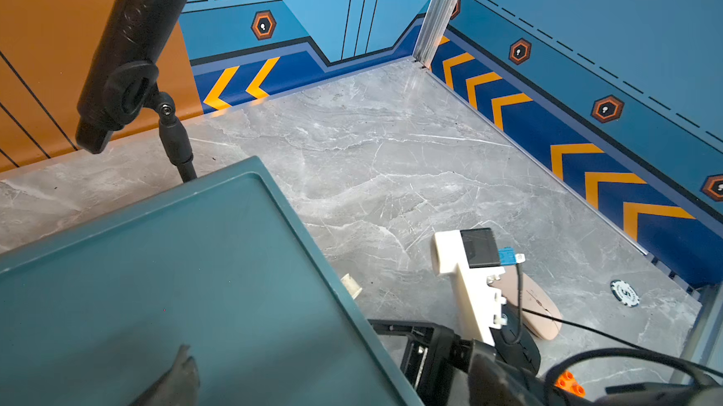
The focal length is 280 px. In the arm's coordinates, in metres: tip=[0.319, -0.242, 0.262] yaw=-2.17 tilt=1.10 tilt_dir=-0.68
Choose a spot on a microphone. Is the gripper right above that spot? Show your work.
Microphone: pixel (120, 88)
Spot straight below the gripper: (327, 379)
Offset right in the picture: about -0.154 m
Offset up in the picture: about 0.172 m
Picture right, in the arm's axes = (cos(yaw), sin(yaw)) = (cos(-2.17), sin(-2.17)) = (-0.564, -0.826)
Picture up, in the arm's axes = (-sin(yaw), cos(yaw)) = (0.826, -0.564)
Move = offset right * picture right + offset up * picture up = -0.154 * (-0.564, -0.826) + 0.172 * (0.826, -0.564) = (0.229, 0.030) m
Goal = tip + move = (0.319, -0.242) + (0.229, 0.030) = (0.548, -0.212) m
Distance to move = sqrt(0.229^2 + 0.030^2) = 0.231 m
Lined up (within 0.02 m)? 0.231 >= 0.02, so no
